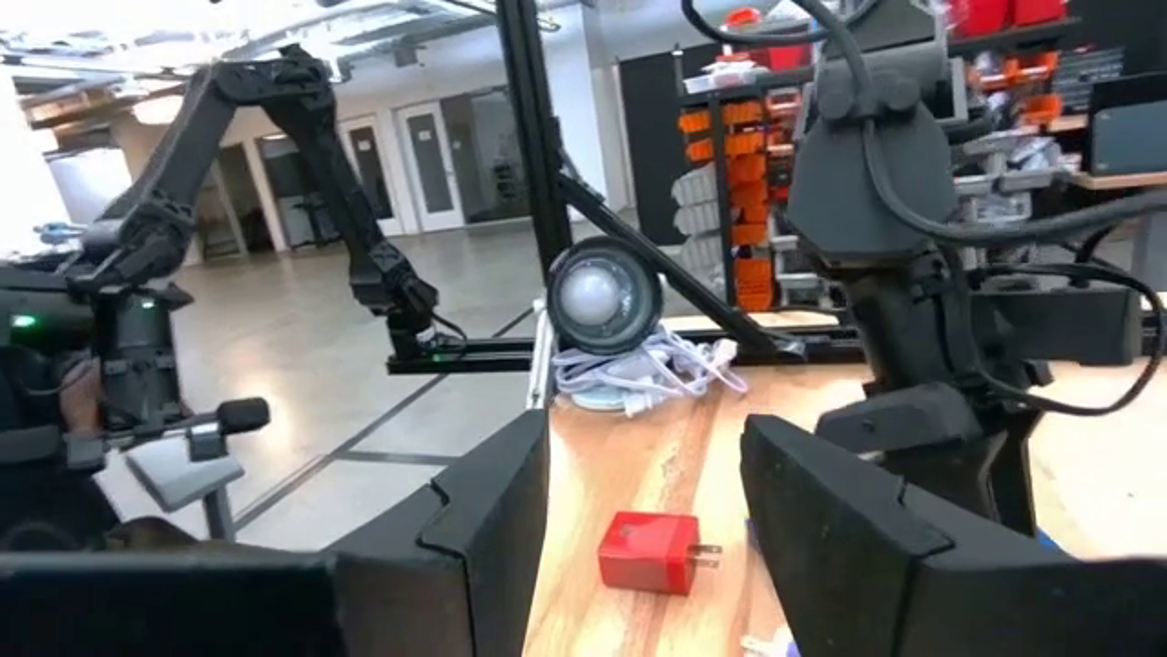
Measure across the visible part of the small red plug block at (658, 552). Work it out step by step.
True span ≈ 5.9 cm
Edge pixels: (598, 549), (695, 555)
Apparent span = √((695 − 598)² + (555 − 549)²) = 97 px
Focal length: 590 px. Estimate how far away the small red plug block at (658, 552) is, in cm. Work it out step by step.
Depth = focal length × true span ÷ apparent span = 590 × 5.9 ÷ 97 = 35.9 cm
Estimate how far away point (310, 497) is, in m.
2.28
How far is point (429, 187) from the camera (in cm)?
540.4
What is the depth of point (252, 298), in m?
5.13
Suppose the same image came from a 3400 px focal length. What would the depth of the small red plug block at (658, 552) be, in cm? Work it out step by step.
Depth = focal length × true span ÷ apparent span = 3400 × 5.9 ÷ 97 = 206.8 cm
